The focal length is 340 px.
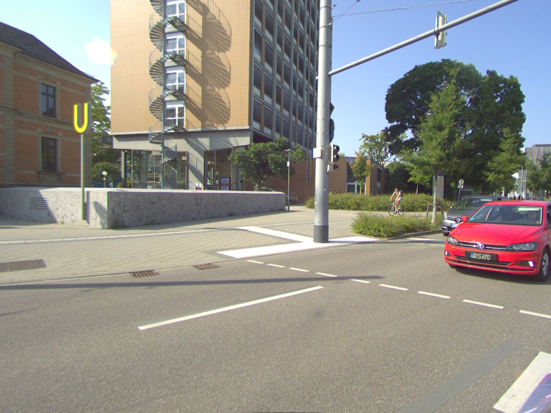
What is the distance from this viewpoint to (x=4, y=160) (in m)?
24.2

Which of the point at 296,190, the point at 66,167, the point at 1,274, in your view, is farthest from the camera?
the point at 296,190

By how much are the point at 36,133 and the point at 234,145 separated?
16790 mm

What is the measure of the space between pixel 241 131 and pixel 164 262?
28.8 meters

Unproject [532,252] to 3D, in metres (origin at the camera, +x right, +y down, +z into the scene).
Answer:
(4.56, 0.78, 5.92)

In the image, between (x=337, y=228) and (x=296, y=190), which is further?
(x=296, y=190)

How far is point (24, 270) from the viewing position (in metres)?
6.93

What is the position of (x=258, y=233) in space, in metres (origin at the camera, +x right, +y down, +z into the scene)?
(-0.61, 0.93, 12.43)

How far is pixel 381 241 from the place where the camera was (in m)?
11.6

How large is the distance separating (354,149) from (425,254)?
73.3ft

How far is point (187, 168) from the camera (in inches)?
1482

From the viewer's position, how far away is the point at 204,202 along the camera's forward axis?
17.2 meters

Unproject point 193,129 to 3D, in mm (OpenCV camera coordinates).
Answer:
(-8830, -7971, 36872)

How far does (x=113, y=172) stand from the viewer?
1677 inches

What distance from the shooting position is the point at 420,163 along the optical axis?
16512 mm

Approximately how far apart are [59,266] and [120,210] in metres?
5.87

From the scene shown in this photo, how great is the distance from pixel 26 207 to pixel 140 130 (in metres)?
26.1

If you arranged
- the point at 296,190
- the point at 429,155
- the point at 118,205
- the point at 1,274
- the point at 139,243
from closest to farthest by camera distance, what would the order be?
1. the point at 1,274
2. the point at 139,243
3. the point at 118,205
4. the point at 429,155
5. the point at 296,190

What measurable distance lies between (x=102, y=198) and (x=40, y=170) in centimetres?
1922

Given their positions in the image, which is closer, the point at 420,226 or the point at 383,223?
the point at 383,223

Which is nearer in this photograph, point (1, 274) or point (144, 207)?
point (1, 274)

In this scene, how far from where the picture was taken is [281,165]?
3264 centimetres

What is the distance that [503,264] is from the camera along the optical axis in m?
6.23
